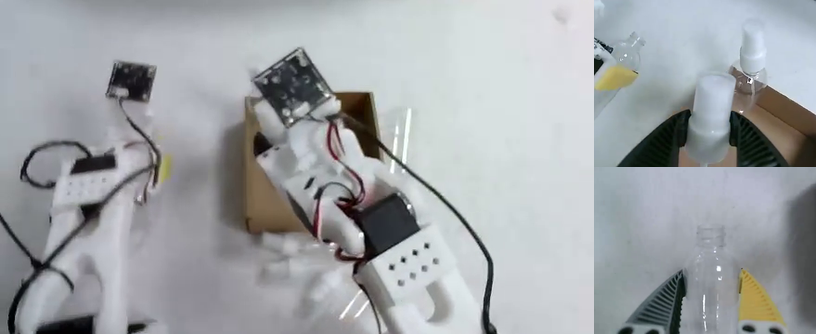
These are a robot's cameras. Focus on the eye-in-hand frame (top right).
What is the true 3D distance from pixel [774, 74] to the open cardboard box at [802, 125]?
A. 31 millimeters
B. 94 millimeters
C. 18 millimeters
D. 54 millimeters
B
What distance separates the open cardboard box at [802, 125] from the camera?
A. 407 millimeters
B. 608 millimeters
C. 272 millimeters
C
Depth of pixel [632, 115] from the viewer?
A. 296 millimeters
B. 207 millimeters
A
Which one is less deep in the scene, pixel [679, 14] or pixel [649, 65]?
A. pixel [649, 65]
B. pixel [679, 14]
A
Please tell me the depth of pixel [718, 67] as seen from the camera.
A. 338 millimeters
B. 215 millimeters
A
